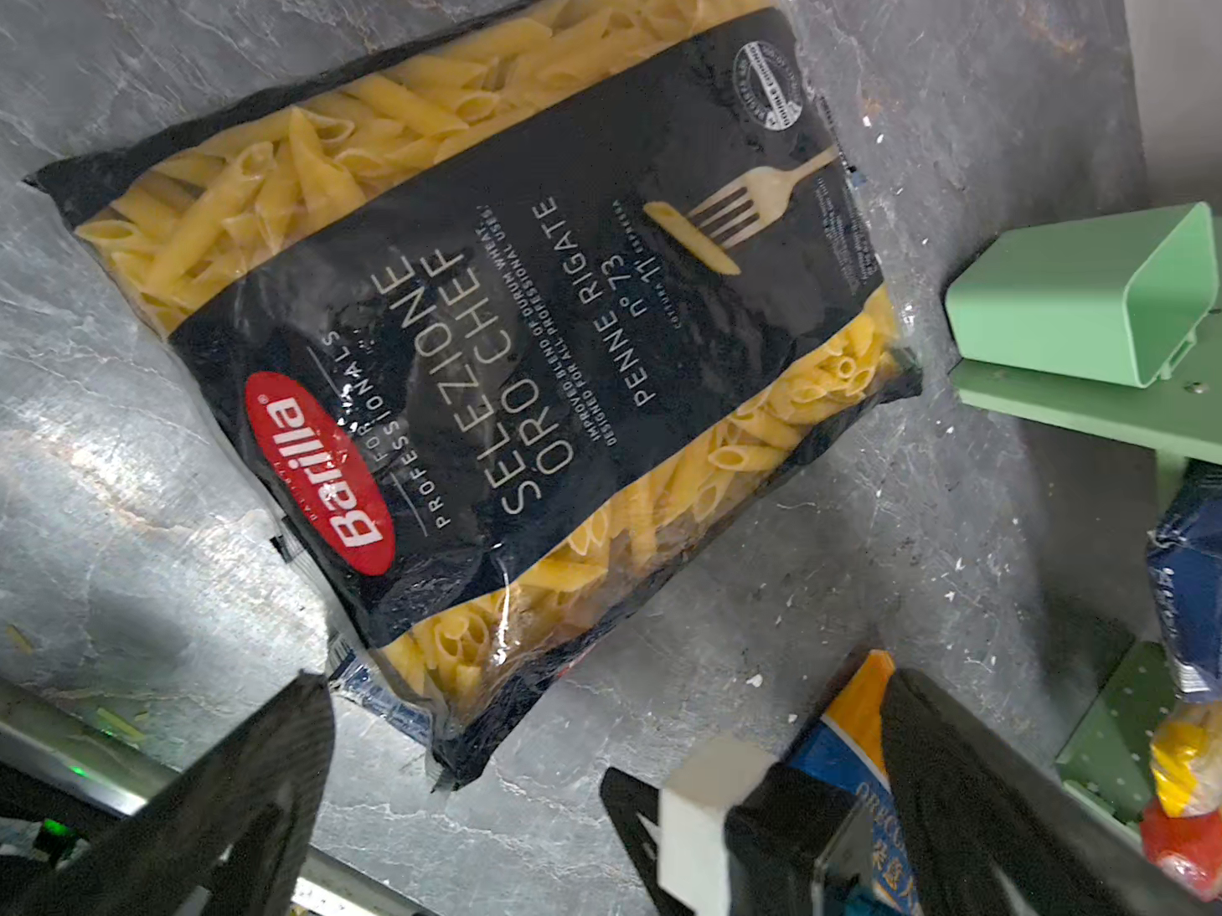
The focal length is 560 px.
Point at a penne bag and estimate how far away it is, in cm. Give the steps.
Location: (513, 331)
Edges: (255, 475), (824, 122)
Size in pixels = sqrt((824 - 255)^2 + (475 - 122)^2) = 670 px
Real size: about 22.1 cm
Distance = focal length * real size / size in pixels = 560 * 22.1 / 670 = 18.5 cm
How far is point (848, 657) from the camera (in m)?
0.40
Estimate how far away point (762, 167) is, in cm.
19.6
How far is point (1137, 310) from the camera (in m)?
0.34
